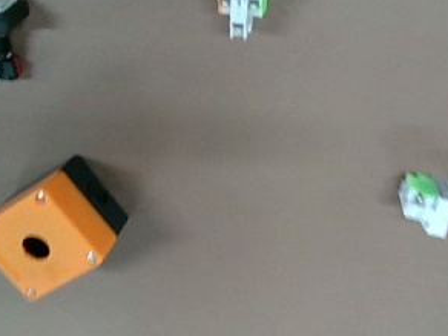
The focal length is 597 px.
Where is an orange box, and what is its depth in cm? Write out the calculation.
Location: (48, 229)
Edges: (1, 272), (108, 192)
Apparent span = √((108 - 1)² + (272 - 192)²) = 134 px
Actual span ≈ 10.0 cm
Distance = focal length · actual span / apparent span = 597 · 10.0 / 134 = 44.6 cm
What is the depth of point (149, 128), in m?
0.465
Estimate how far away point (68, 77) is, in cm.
45.4
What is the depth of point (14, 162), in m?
0.489
